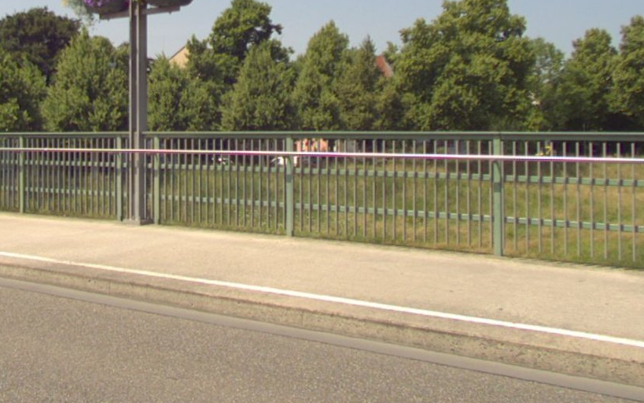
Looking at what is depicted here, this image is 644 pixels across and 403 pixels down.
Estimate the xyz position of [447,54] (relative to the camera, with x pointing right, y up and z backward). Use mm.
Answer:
(10745, 12479, -71227)

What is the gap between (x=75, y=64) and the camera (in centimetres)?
4695

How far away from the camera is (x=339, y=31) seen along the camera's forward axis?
76.9m

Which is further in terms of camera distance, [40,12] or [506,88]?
[506,88]

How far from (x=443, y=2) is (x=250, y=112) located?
30.6 m

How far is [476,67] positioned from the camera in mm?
71315

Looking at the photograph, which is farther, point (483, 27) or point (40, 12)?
point (483, 27)

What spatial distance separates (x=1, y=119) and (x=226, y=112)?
20.9 m

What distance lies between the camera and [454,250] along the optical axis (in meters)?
51.9

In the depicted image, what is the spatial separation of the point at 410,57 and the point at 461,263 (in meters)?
28.5

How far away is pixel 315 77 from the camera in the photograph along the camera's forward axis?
6462 cm

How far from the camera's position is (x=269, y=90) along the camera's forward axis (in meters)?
56.6

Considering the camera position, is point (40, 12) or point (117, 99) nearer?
point (117, 99)

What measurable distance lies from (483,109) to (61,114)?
38.5m

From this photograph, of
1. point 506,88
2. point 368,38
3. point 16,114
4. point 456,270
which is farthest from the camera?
point 506,88

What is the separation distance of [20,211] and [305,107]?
52372mm

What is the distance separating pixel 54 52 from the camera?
190 ft

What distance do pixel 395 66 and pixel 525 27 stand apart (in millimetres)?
12579

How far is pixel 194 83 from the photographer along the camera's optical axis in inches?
2534

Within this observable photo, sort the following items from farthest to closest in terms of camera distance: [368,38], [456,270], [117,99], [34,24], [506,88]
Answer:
[506,88]
[368,38]
[34,24]
[117,99]
[456,270]

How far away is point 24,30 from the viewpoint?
187 feet

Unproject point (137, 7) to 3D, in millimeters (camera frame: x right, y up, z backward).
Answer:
(-2592, 2676, -10789)

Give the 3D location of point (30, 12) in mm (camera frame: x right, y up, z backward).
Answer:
(-22959, 14478, -58700)
